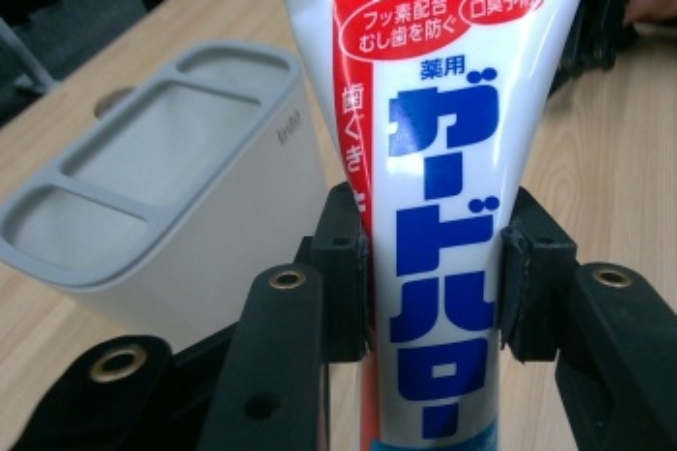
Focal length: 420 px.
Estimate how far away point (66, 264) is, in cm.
18.9
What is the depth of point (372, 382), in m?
0.098
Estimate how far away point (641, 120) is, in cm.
33.7
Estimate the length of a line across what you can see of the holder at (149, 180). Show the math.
Real size ≈ 12.7 cm
Edges: (77, 295), (304, 102)
Size in pixels = √((304 − 77)² + (295 − 102)²) = 298 px
